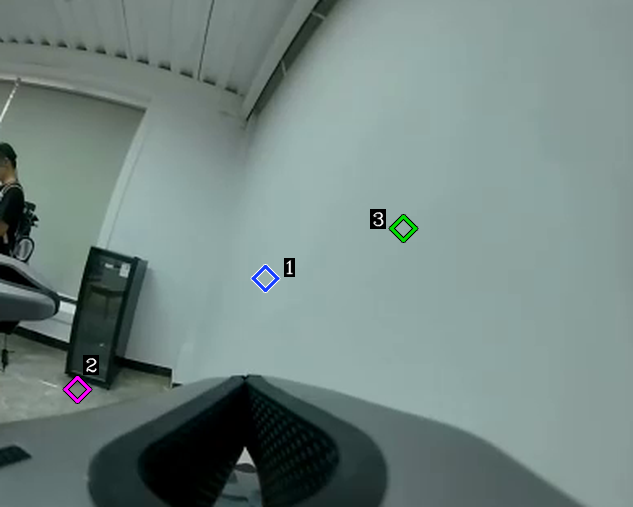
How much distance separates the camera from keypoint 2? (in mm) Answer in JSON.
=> {"result_mm": 975}
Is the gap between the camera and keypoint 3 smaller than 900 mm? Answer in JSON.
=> {"result": true}
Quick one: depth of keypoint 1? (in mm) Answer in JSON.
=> {"result_mm": 1029}
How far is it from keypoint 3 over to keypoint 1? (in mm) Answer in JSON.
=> {"result_mm": 679}
